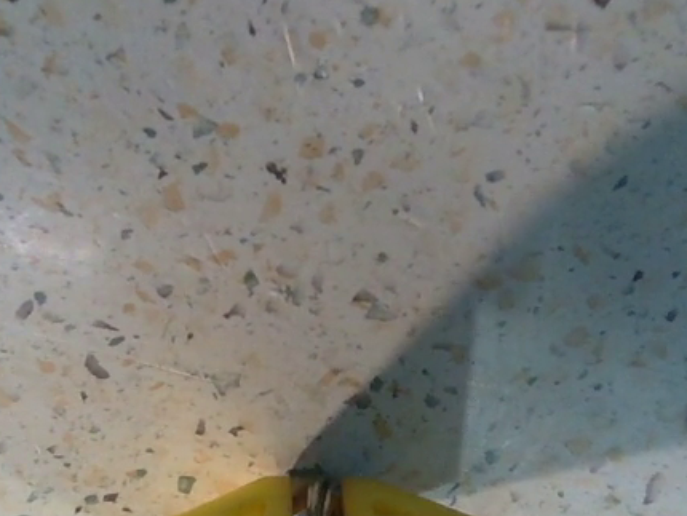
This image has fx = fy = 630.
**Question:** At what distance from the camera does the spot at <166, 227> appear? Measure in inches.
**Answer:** 3.0 inches.

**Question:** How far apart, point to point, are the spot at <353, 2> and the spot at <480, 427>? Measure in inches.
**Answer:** My estimate is 2.4 inches.

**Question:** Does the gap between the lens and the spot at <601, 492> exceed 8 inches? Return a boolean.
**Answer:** false

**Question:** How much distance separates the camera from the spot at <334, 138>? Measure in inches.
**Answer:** I'd estimate 2.9 inches.

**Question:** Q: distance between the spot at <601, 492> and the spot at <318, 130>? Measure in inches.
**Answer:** They're about 2.8 inches apart.

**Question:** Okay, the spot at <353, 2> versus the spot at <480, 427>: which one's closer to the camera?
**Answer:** Closer: the spot at <353, 2>

